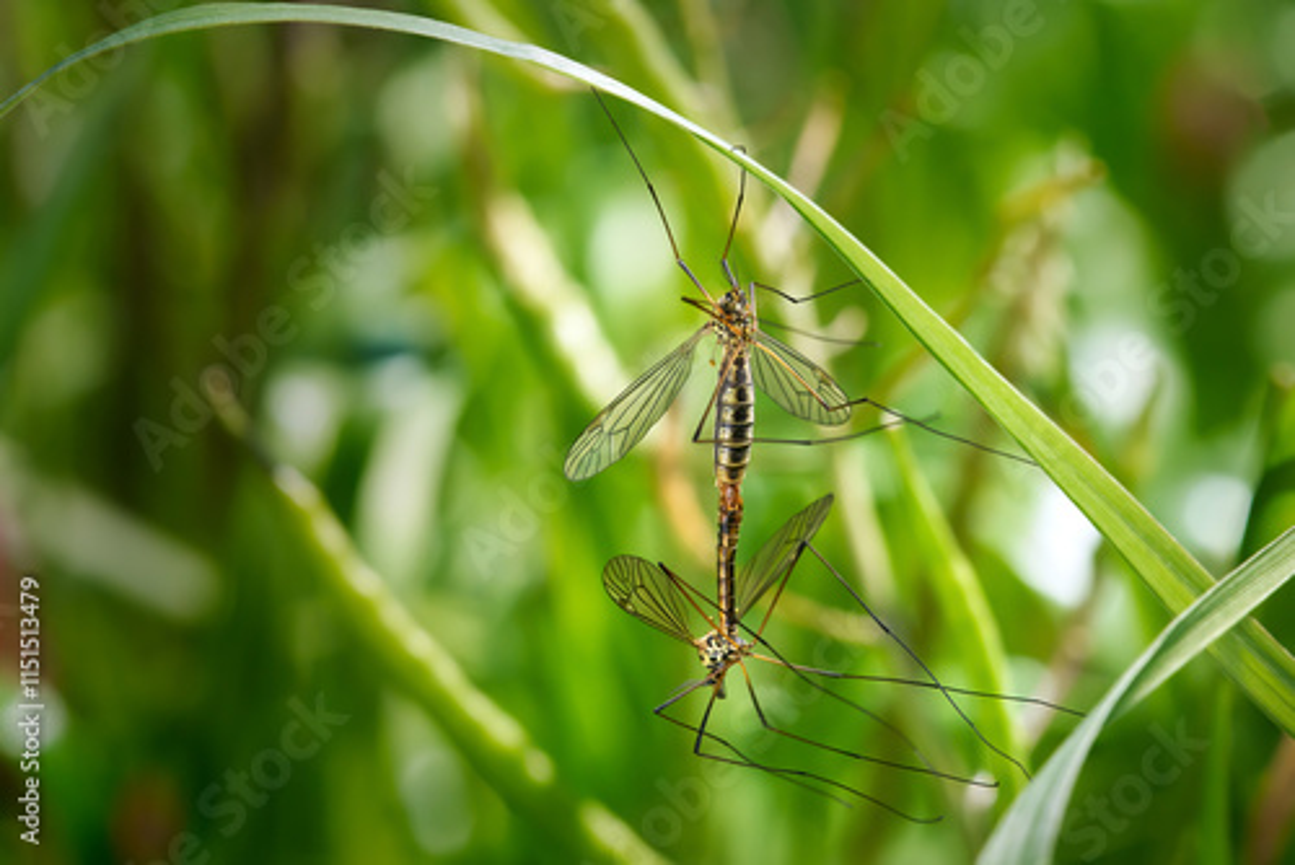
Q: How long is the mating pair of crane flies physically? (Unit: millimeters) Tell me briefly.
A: Somewhere around 53 mm.
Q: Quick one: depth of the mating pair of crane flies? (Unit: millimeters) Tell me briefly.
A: About 127 mm.
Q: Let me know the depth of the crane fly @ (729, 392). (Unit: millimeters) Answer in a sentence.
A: Its depth is about 135 mm.
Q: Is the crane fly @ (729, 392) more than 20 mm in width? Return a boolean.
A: True
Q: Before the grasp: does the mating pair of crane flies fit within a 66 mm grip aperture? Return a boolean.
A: True
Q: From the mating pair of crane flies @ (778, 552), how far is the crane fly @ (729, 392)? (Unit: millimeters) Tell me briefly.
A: 14 mm
